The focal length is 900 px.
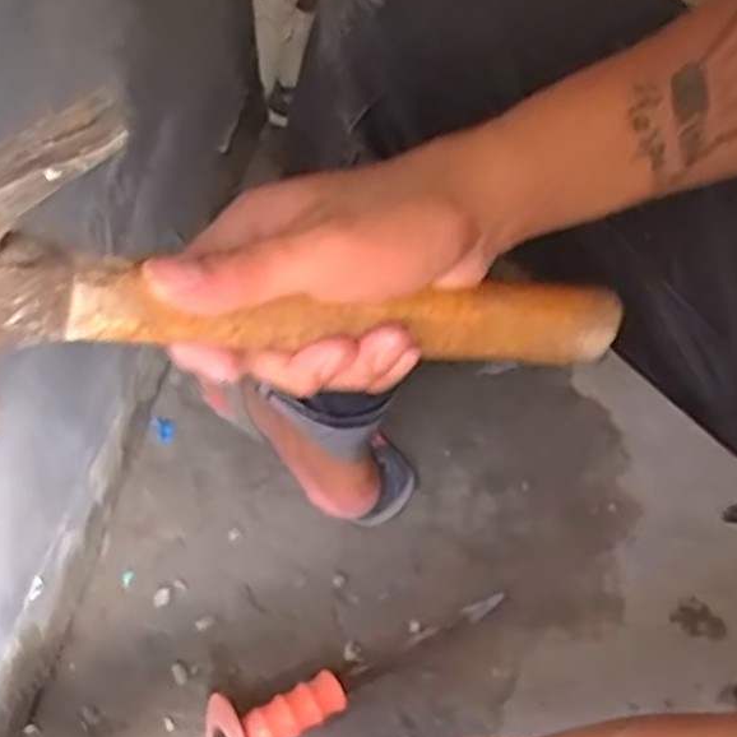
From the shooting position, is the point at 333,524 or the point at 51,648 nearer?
the point at 51,648

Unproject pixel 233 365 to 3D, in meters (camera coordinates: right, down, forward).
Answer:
(-0.050, -0.001, 0.330)

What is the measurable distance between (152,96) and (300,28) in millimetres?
204

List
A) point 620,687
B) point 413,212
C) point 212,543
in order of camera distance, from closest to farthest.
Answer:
1. point 413,212
2. point 620,687
3. point 212,543

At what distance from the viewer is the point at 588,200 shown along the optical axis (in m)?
0.355

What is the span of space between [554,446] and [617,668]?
8.00 inches

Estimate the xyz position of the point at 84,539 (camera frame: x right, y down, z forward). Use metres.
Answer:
(-0.235, 0.142, 0.728)

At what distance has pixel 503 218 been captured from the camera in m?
0.332

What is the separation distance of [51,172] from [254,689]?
0.514 meters

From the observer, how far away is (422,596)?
2.393 ft

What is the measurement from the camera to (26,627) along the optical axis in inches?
25.25

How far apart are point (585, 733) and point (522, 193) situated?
18.3 centimetres

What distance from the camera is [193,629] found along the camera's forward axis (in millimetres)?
703

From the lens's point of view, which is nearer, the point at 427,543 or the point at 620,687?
the point at 620,687

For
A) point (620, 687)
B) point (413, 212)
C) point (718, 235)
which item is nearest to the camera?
point (413, 212)

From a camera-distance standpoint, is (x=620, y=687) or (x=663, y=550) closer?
(x=620, y=687)

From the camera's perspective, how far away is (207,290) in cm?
29.0

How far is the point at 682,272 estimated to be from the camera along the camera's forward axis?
0.429 metres

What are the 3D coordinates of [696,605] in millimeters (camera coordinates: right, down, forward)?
(258, 188, 729)

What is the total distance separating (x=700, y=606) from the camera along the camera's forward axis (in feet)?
2.386

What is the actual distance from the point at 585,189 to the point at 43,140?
0.647 feet

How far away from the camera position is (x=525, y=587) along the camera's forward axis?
73.0 cm

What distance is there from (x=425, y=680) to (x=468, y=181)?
0.466 m
